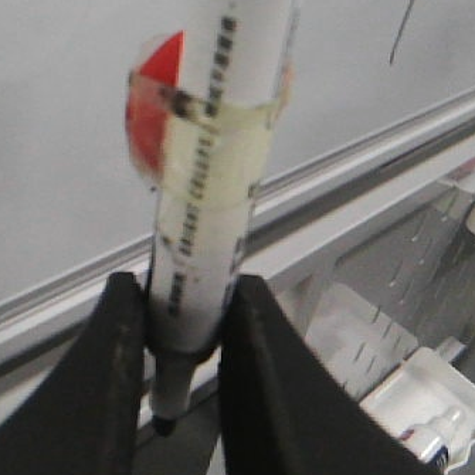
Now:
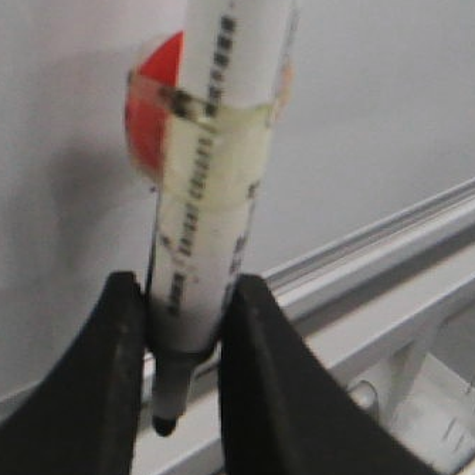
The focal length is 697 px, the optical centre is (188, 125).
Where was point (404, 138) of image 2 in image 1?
[289, 110]
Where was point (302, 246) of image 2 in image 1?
hidden
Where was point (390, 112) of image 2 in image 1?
hidden
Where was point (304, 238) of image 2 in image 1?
hidden
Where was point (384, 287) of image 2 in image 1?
[285, 232]
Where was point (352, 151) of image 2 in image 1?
hidden
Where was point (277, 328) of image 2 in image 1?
on the gripper
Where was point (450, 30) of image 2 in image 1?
[324, 20]
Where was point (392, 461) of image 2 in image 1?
on the gripper
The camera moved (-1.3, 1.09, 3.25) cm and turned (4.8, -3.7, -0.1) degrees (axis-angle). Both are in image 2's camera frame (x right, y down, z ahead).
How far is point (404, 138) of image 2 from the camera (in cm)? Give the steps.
In image 1: (289, 110)
Lens distortion: small
Corrected for the turn = (289, 110) rotated by (-4.8, 3.7, 0.1) degrees = (336, 169)
Disparity in x = 336 - 404 = -68 px
Pixels from centre = 336 - 188 = 148 px
Depth = (focal length * move right - pixels from centre * move ahead) / disparity = (697 * (-1.3) - 148 * 3.25) / (-68) = (-906.1 - 481) / (-68) = -1387.1 / (-68) = 20.4 cm
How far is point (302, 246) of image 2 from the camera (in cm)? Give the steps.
In image 1: hidden, so can't triangulate
Depth ≈ 19.9 cm
